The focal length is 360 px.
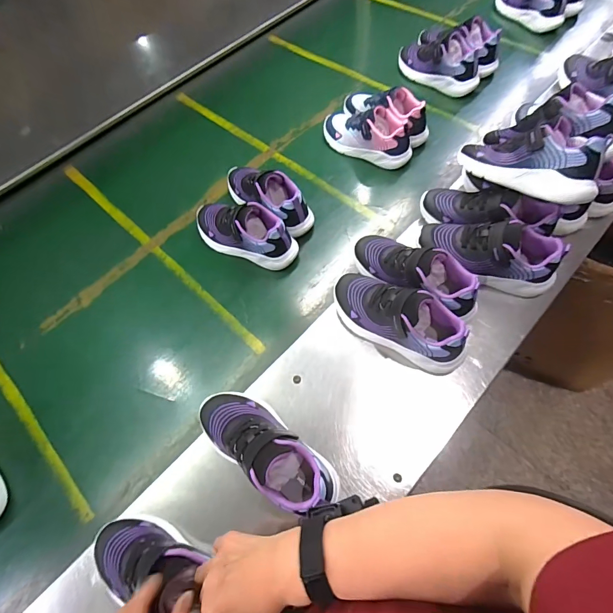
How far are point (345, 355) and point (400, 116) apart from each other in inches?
21.28

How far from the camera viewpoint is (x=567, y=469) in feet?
3.617

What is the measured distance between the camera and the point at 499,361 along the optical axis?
0.563m

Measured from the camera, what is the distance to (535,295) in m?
0.584

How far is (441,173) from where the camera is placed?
30.93 inches

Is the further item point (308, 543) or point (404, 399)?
point (404, 399)

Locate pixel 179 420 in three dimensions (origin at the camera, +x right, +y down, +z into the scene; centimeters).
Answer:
(-20.5, 18.5, 58.3)

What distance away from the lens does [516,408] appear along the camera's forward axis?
4.055 feet

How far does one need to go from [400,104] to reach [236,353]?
0.653m

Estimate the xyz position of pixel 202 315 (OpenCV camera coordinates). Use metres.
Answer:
(-0.192, 0.016, 0.662)

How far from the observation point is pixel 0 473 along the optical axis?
1.858ft

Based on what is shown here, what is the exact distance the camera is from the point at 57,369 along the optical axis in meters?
0.604

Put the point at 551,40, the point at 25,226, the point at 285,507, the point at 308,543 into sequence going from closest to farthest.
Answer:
the point at 308,543
the point at 285,507
the point at 25,226
the point at 551,40

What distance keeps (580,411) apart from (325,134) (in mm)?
1233

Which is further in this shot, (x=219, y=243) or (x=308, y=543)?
(x=219, y=243)

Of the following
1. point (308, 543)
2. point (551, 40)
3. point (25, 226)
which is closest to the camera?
point (308, 543)

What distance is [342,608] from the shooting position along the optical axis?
11.22 inches

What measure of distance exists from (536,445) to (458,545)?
1.169m

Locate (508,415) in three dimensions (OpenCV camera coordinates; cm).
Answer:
(68.6, 36.9, 122.3)

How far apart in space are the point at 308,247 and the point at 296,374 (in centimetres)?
26.8

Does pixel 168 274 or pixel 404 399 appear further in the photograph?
pixel 168 274

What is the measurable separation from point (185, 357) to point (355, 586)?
17.02 inches

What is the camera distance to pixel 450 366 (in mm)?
530
